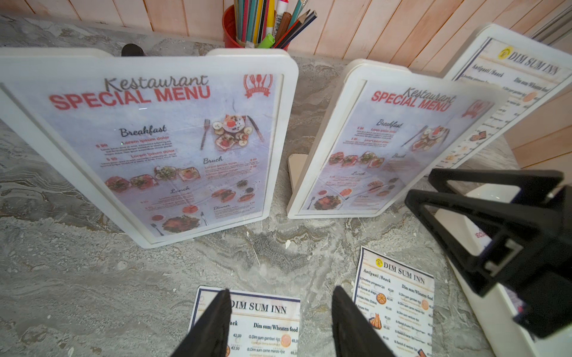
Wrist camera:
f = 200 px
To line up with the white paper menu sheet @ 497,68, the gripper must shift right.
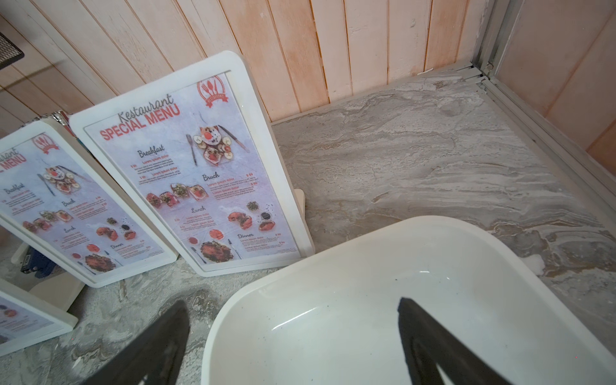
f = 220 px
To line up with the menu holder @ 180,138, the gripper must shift left.
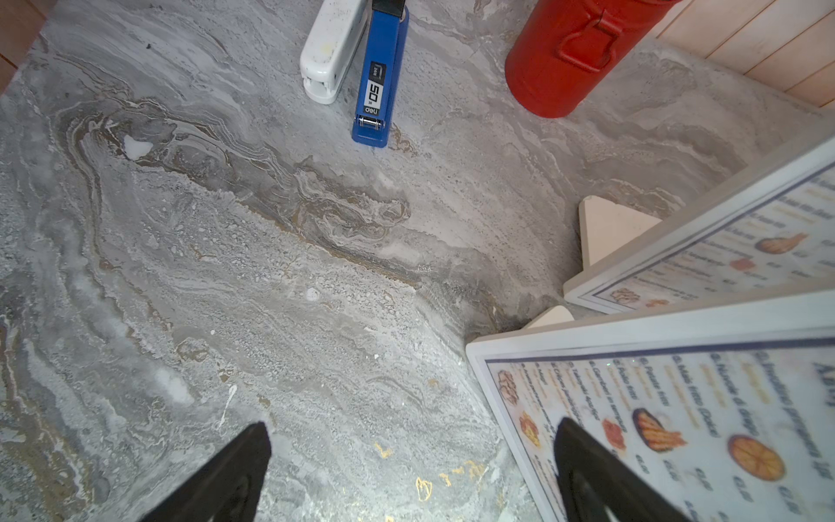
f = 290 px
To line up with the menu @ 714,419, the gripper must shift right.
